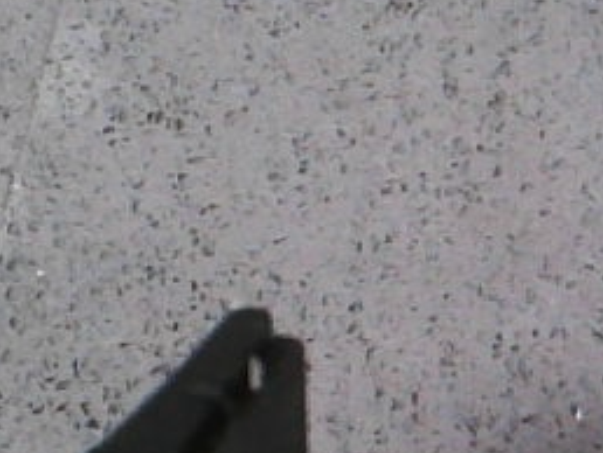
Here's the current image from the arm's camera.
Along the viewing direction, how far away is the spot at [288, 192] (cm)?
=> 26.2 cm.
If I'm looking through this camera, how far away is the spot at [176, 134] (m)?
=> 0.272 m.
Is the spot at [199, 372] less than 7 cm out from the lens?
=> Nope.
